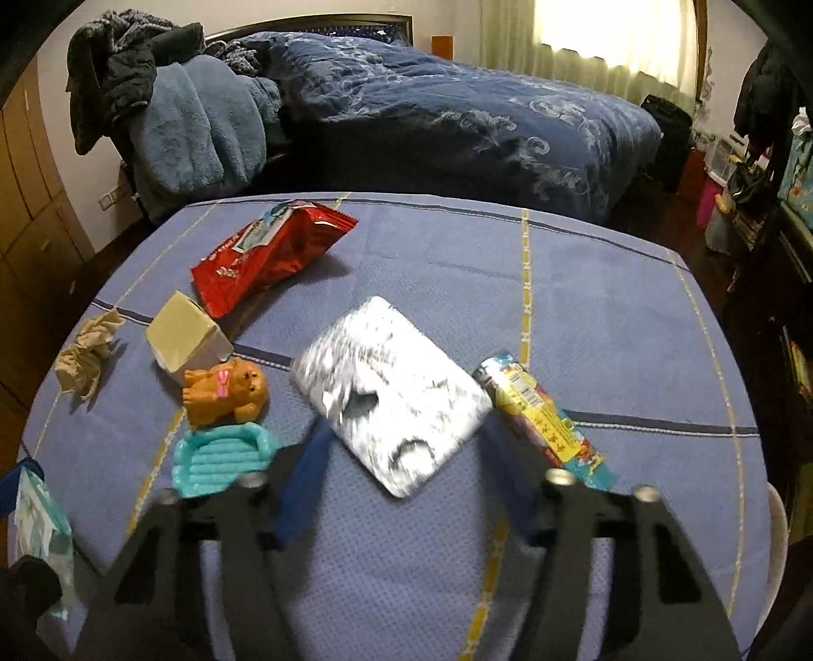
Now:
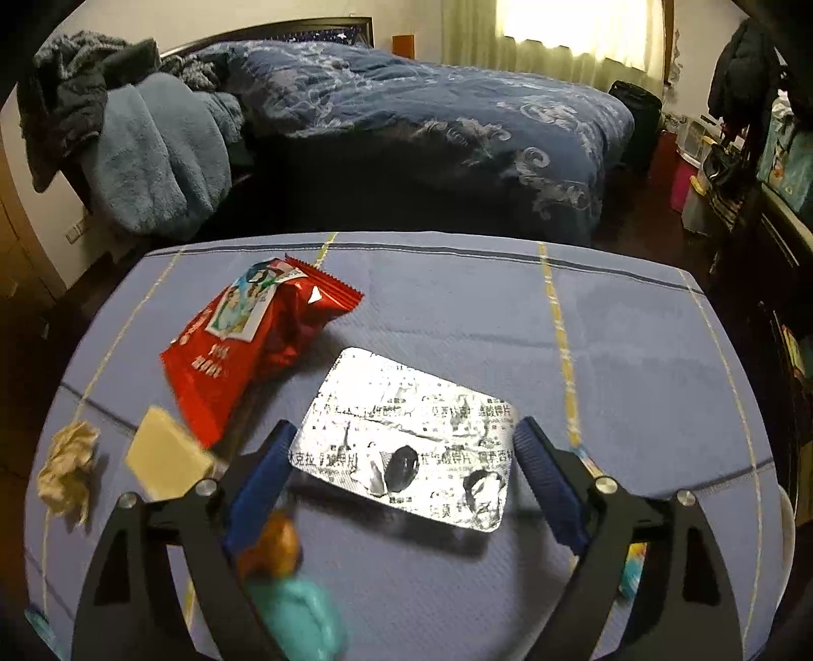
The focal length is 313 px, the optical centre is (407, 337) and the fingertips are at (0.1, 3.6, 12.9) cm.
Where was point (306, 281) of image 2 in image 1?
[315, 209]
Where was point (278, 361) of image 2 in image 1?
[286, 268]
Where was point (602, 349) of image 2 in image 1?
[566, 288]
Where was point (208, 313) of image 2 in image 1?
[235, 238]
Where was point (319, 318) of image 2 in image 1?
[323, 241]
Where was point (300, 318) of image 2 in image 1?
[308, 235]
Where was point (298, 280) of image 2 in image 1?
[309, 208]
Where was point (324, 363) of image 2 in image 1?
[323, 276]
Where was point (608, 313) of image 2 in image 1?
[580, 265]
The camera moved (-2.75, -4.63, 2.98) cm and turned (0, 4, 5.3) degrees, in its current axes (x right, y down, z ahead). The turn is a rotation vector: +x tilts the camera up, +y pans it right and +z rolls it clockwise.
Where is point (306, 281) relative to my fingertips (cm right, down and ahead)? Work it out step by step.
Match in image 1: (315, 209)
Lens distortion: too large to triangulate
Depth ≈ 14.2 cm
Right of the camera ≈ -4.8 cm
Down from the camera ≈ -2.7 cm
Offset = (right, down, depth) − fingertips = (-4.8, -2.7, 14.2) − (0.1, 3.6, 12.9) = (-4.9, -6.3, 1.3) cm
If I closed now, would that point be between the fingertips? no
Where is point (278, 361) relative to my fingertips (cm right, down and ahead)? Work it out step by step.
Match in image 1: (286, 268)
Lens distortion: too large to triangulate
Depth ≈ 14.1 cm
Right of the camera ≈ -6.2 cm
Down from the camera ≈ 1.1 cm
Offset = (right, down, depth) − fingertips = (-6.2, 1.1, 14.1) − (0.1, 3.6, 12.9) = (-6.3, -2.5, 1.2) cm
If I closed now, would that point be between the fingertips? no
